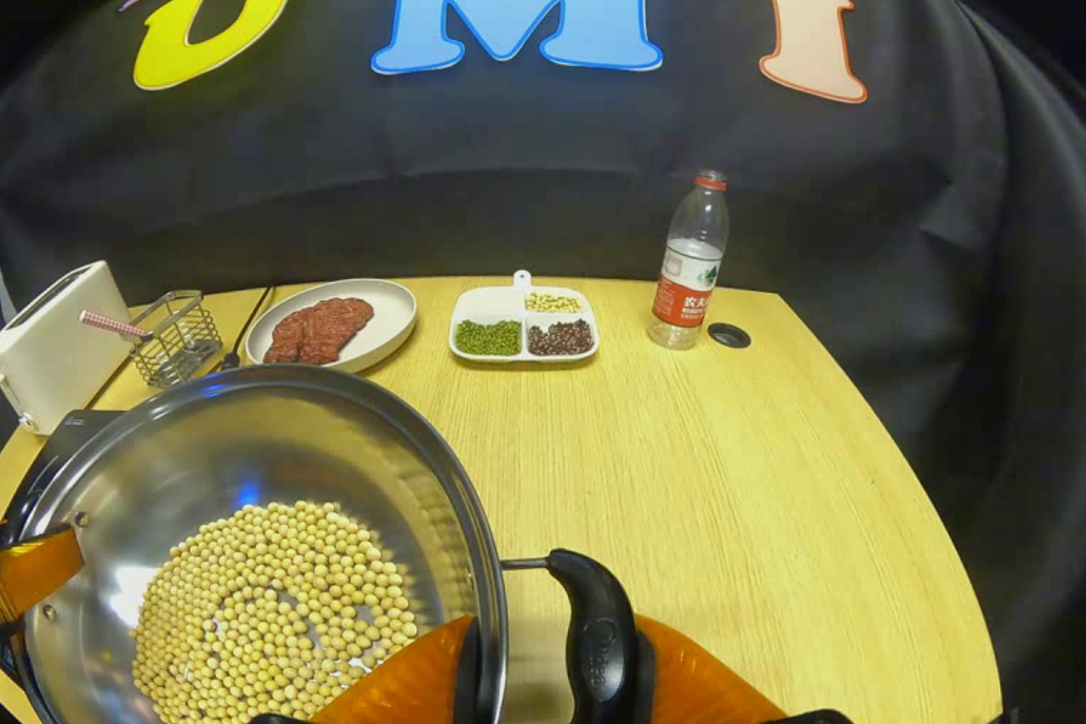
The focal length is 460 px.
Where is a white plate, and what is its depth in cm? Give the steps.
Location: (494, 304)
Endpoints: (452, 316), (594, 316)
Apparent span = 594 − 452 = 142 px
Actual span ≈ 16.1 cm
Depth = focal length × actual span ÷ apparent span = 460 × 16.1 ÷ 142 = 52.2 cm
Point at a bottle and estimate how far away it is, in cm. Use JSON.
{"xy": [697, 229], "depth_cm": 39.4}
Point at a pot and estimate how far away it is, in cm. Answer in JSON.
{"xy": [278, 432], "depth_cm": 21.7}
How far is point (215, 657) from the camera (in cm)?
15.9
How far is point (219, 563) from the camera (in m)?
0.199
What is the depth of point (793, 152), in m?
0.428
